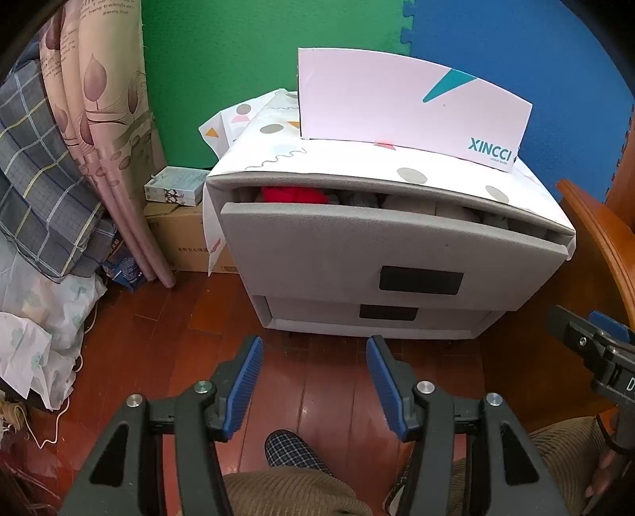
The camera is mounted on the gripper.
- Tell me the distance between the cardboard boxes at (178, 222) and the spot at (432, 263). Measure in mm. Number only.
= 576
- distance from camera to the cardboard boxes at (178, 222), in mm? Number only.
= 546
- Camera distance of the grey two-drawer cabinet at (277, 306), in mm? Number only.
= 442
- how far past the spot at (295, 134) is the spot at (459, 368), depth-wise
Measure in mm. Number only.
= 258
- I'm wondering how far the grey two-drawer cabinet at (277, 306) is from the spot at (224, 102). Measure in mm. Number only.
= 523
